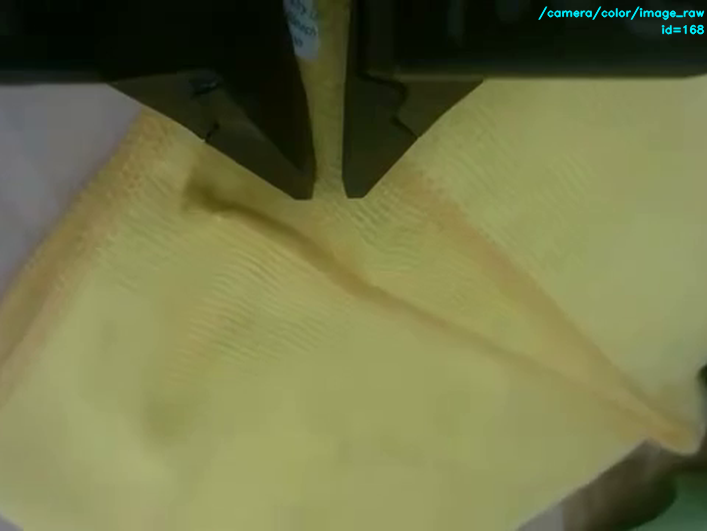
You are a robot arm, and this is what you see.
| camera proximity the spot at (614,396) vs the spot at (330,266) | The spot at (330,266). |
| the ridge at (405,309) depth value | 5in. |
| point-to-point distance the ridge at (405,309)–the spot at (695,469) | 6in. |
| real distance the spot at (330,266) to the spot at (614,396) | 4in. |
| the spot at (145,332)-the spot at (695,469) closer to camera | The spot at (145,332). |
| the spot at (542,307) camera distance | 5in. |
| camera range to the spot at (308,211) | 4in. |
